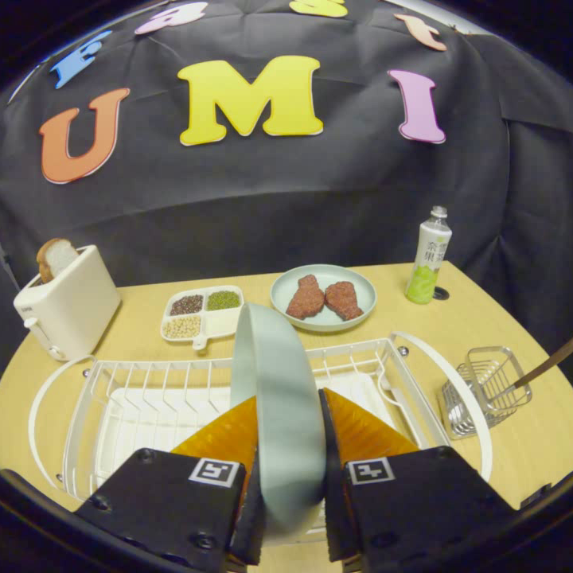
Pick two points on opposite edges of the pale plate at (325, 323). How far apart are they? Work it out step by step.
Actual size ≈ 20.0 cm
Opposite edges: (270, 298), (376, 298)
Apparent size = 376 − 270 = 106 px
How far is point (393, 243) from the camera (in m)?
0.706
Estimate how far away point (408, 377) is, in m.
0.243
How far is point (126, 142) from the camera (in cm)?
42.3
